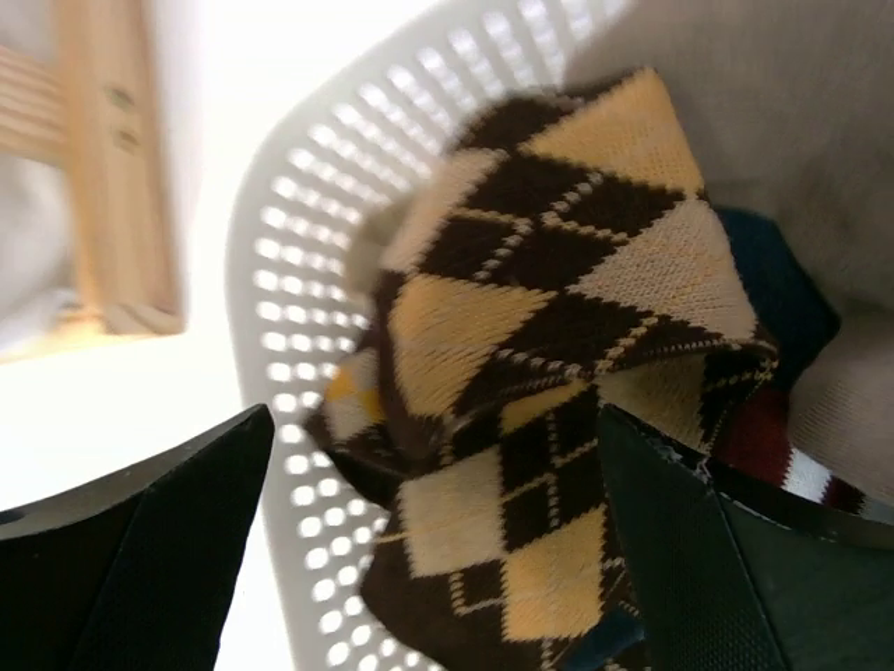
**Looking at the image, how far left or right of the fingertips is the basket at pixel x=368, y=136?**
Left: 2.4 centimeters

**Advance the TCP 5.8 centimeters along its approach direction: would it remain short of the basket? (Y/N)**
Y

